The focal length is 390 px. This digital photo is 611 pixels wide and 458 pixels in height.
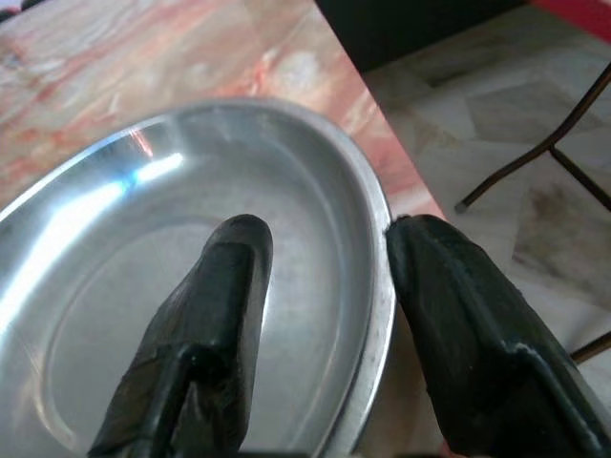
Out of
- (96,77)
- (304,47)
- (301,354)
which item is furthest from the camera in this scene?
(96,77)

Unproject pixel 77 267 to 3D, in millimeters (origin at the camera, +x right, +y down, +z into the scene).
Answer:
(-111, 21, 186)

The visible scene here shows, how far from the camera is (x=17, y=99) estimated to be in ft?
1.406

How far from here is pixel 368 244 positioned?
10.8cm

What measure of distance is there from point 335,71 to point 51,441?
0.205 m

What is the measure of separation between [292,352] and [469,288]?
0.072m

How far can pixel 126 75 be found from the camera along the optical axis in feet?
1.097

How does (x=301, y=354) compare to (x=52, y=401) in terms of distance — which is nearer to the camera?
(x=301, y=354)

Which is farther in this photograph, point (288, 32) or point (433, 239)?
point (288, 32)

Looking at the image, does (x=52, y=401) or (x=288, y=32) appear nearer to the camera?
(x=52, y=401)

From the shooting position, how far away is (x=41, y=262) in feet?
0.607

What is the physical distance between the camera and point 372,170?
125 millimetres

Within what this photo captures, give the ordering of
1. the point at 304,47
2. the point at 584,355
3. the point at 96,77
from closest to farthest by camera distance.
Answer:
the point at 304,47 → the point at 96,77 → the point at 584,355

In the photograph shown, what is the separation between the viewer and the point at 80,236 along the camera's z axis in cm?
19.2

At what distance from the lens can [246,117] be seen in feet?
0.551

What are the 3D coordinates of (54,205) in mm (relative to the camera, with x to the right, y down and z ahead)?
(-126, -10, 191)

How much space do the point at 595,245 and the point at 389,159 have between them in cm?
92.9

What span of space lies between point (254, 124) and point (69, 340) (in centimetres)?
12.3

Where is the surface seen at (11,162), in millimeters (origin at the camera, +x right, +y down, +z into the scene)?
(-242, -51, 314)

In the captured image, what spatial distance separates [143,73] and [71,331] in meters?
0.234

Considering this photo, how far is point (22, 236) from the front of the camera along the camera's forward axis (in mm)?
184

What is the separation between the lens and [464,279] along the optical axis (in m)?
0.066
